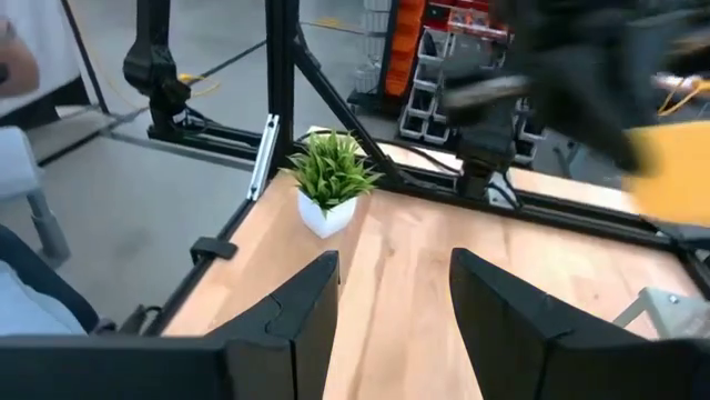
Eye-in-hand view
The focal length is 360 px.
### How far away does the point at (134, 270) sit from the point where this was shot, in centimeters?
Somewhere near 143.4 centimeters.

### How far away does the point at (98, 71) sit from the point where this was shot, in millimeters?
About 2517 millimeters.

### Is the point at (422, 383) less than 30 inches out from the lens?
yes

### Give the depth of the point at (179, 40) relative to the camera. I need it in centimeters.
Around 365.8 centimeters.

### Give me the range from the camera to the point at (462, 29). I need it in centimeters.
Around 191.3 centimeters.

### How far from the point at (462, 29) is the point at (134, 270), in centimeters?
Around 194.6 centimeters, point to point.

